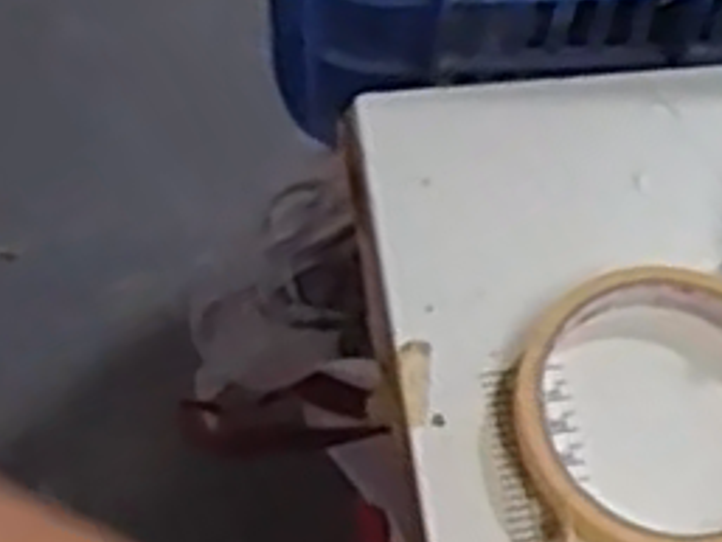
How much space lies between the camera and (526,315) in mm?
481

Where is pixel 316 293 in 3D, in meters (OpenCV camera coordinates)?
(-0.029, 0.015, 1.049)

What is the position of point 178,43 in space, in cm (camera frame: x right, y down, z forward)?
(-14.8, -18.5, 130.4)

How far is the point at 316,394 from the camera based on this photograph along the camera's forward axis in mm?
841

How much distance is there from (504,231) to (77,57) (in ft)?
2.896

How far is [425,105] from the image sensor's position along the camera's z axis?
0.519 metres

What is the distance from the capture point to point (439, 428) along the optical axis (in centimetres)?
46.8

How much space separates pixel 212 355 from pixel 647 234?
23.95 inches

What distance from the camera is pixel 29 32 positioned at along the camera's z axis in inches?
52.29

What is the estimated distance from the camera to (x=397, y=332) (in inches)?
18.97

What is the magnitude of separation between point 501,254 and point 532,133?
0.046 m

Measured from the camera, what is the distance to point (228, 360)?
1.075m

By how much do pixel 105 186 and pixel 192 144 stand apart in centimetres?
7.6

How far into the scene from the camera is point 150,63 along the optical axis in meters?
1.300

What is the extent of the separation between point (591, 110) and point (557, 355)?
8.9cm

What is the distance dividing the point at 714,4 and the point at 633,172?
0.339ft

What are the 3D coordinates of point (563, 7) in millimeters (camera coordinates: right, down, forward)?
(73, -95, 573)

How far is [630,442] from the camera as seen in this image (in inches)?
18.56
